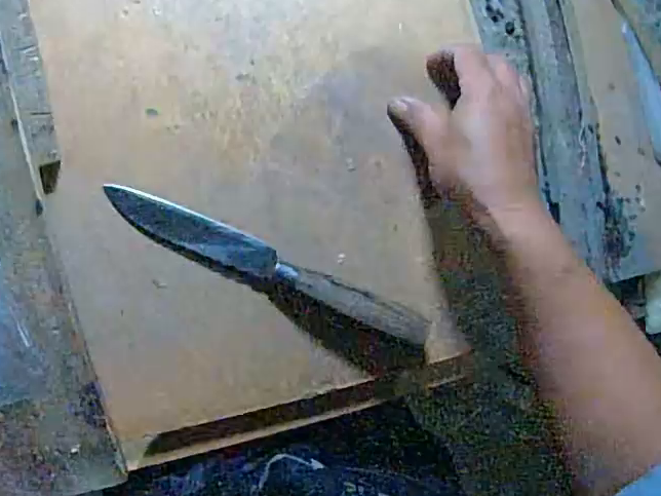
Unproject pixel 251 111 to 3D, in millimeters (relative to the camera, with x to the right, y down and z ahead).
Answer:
(-55, -100, 453)

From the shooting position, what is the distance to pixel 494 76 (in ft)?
1.366

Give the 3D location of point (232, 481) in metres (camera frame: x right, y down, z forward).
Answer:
(-0.070, 0.174, 0.446)

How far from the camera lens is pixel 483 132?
1.333 feet

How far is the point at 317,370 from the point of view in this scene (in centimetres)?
47.8

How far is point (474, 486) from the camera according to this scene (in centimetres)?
41.2

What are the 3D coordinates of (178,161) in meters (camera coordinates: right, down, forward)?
(-0.108, -0.064, 0.445)

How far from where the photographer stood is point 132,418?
45.4cm

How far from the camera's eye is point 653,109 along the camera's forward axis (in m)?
0.495

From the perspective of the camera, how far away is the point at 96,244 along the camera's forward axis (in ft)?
1.437

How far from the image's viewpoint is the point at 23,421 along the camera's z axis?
39.7cm

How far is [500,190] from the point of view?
396 mm
